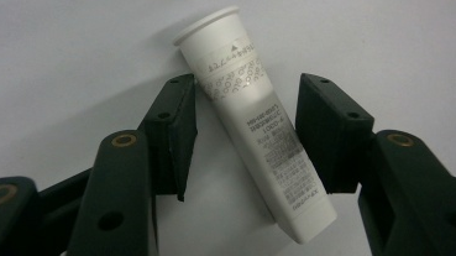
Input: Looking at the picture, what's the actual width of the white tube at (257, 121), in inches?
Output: About 1 inch, judging by the image.
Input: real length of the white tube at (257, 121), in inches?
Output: Estimated 3 inches.
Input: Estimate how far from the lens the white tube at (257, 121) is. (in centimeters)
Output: Maybe 9 centimeters.
